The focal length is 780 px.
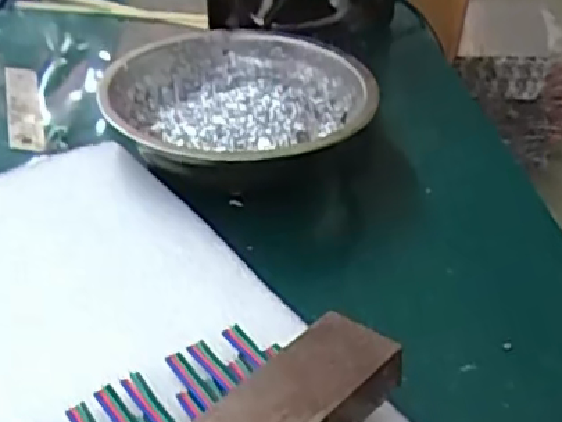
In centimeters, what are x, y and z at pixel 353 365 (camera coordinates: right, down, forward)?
(2.1, 4.6, 23.3)

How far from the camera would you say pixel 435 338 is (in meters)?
0.293

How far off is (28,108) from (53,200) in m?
0.127

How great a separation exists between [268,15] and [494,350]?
273 mm

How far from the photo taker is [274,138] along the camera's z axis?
1.209ft

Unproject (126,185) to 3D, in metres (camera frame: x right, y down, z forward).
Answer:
(-0.067, -0.011, 0.336)

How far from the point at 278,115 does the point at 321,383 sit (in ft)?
0.579

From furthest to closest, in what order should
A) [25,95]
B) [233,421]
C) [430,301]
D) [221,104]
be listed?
[25,95] → [221,104] → [430,301] → [233,421]

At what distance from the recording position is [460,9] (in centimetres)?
127.2

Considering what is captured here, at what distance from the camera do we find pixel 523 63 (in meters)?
1.543

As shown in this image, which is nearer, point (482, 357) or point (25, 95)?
point (482, 357)

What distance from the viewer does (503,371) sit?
0.280 m

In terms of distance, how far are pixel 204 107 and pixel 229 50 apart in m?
0.048

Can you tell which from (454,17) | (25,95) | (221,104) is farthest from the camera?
(454,17)

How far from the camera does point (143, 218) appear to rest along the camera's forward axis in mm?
320

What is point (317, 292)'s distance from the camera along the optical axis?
31.1 cm

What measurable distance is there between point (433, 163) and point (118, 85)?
161 millimetres

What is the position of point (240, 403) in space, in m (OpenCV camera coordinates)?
(-0.011, 0.054, 0.221)

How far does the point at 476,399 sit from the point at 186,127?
189mm

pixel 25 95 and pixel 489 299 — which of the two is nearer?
pixel 489 299

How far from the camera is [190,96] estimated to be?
1.356ft

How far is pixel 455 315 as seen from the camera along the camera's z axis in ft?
0.996

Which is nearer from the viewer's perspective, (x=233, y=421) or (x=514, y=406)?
(x=233, y=421)
